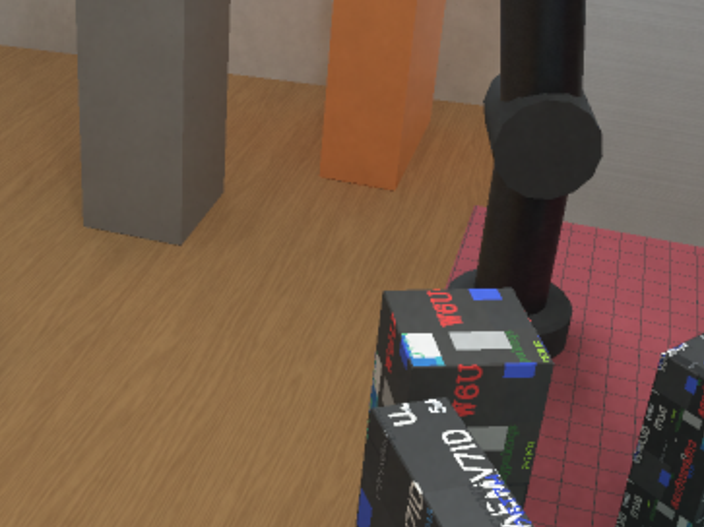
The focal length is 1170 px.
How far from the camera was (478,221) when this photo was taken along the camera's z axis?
1.09m

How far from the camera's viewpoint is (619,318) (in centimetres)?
96.5

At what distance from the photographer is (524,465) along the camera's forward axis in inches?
23.27

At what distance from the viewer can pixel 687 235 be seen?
5.942ft

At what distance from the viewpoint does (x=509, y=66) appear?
2.630 ft

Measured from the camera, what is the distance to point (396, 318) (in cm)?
58.2

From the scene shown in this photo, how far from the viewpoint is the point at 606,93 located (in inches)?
68.37

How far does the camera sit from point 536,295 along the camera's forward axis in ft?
2.90

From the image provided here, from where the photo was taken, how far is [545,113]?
0.79m
